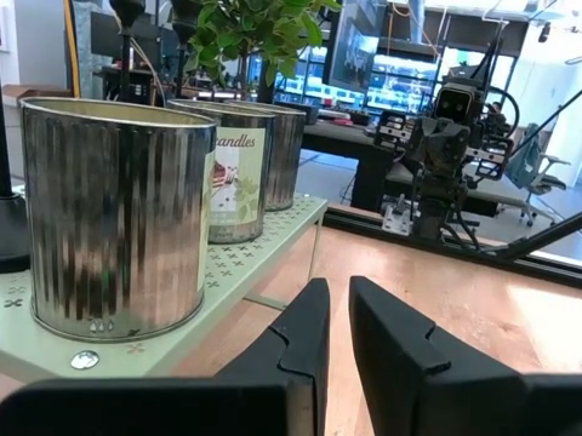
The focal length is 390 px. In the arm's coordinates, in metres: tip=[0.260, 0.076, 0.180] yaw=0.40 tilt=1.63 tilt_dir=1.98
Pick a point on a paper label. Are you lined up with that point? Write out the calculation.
Paper label: at (233, 182)
Going straight down, the gripper lands: below the picture
Offset right in the picture ≈ -0.054 m
Offset up in the picture ≈ 0.154 m
Picture right, in the arm's axes = (cos(yaw), sin(yaw)) = (cos(0.40), sin(0.40)) = (0.921, 0.389)
Picture up, in the arm's axes = (-sin(yaw), cos(yaw)) = (-0.389, 0.921)
Move = offset right × picture right + offset up × picture up = -0.054 × (0.921, 0.389) + 0.154 × (-0.389, 0.921) = (-0.110, 0.121) m
Target = tip + move = (0.260, 0.076) + (-0.110, 0.121) = (0.150, 0.197) m
Length of the move = √((-0.110)² + 0.121²) = 0.164 m
Lined up (within 0.02 m)? 0.164 ≥ 0.02, so no
